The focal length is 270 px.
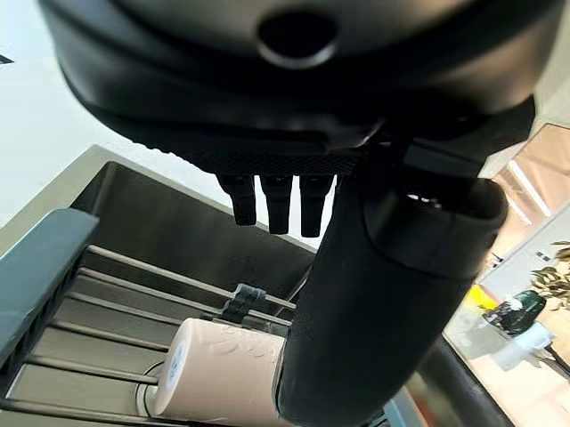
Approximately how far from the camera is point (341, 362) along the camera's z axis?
0.261 feet

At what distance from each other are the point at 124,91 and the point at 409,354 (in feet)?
0.30

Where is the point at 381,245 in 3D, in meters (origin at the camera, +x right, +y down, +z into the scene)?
(0.020, 0.005, 0.065)

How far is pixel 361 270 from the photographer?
6.9 centimetres

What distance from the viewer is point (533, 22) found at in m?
0.04

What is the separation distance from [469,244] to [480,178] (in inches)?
0.72

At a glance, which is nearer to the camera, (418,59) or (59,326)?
(418,59)

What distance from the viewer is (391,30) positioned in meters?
0.04

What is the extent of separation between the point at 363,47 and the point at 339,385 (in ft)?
0.29

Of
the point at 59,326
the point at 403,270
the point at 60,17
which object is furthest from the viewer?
the point at 59,326

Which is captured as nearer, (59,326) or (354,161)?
(354,161)

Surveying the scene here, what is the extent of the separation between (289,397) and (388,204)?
0.08 m

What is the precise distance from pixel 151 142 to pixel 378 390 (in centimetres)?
9.3

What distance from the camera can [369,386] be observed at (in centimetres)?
8.1

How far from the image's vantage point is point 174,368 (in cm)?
19.3

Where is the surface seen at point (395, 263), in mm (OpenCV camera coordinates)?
(23, 9, 65)

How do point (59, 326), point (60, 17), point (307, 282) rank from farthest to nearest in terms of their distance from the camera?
point (59, 326)
point (307, 282)
point (60, 17)

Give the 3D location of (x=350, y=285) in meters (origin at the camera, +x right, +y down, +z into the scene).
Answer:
(0.014, 0.016, 0.071)

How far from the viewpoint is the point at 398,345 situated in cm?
7.3

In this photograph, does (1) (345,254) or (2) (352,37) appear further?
(1) (345,254)

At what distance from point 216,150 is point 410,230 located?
0.163ft

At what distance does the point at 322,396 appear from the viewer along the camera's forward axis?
0.09 meters

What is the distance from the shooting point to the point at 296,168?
0.264 feet
